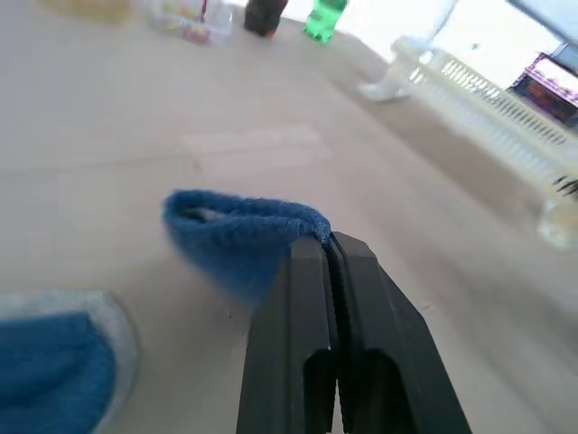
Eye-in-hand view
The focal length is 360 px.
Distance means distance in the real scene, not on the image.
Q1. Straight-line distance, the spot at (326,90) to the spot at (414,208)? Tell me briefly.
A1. 24.9 cm or so.

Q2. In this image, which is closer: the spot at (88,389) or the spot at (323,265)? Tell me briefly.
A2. The closer one is the spot at (323,265).

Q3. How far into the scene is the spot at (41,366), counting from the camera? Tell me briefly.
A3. That's 15.3 cm.

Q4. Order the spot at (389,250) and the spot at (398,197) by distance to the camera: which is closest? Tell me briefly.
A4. the spot at (389,250)

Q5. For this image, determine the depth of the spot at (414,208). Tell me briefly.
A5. About 40.7 cm.

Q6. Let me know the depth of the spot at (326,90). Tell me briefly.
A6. Close to 55.0 cm.

